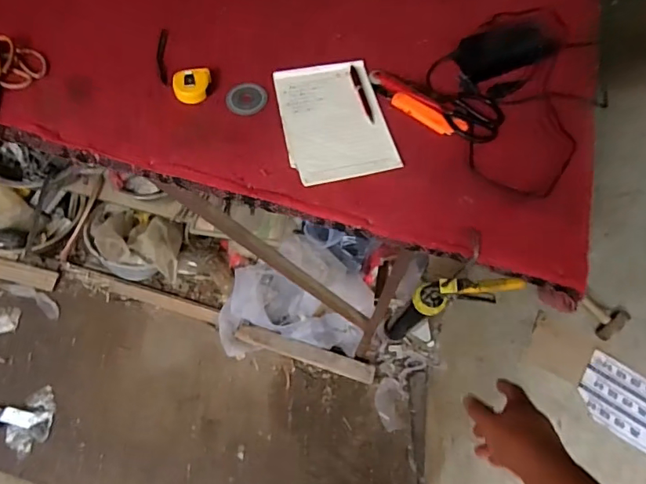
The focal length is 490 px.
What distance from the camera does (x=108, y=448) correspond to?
1.39 metres

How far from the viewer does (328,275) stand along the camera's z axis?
1.57 m

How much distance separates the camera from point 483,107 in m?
0.94

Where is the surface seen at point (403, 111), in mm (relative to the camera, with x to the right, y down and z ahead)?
(147, -241, 922)

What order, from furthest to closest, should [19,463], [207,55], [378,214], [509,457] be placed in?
1. [19,463]
2. [207,55]
3. [378,214]
4. [509,457]

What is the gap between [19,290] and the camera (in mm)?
1574

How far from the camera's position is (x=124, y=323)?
1554 millimetres

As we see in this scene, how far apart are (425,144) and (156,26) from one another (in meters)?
0.62

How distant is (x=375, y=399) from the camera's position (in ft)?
4.93

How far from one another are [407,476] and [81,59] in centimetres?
134.7

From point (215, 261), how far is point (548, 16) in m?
1.15

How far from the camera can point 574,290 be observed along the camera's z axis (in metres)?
0.80

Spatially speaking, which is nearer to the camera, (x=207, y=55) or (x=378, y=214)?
(x=378, y=214)

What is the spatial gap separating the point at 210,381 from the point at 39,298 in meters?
0.65

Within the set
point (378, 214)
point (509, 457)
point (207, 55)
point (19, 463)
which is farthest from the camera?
point (19, 463)

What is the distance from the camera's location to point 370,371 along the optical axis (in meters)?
1.50

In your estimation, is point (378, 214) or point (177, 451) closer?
point (378, 214)

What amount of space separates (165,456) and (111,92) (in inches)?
40.38

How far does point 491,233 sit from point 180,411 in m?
1.07

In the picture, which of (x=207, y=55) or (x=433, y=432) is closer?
(x=207, y=55)

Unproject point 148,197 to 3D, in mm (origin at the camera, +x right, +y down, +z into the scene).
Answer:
(-525, -133, 1441)

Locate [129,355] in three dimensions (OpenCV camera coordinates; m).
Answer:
(-0.611, 0.358, 1.510)

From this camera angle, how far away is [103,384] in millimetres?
1472
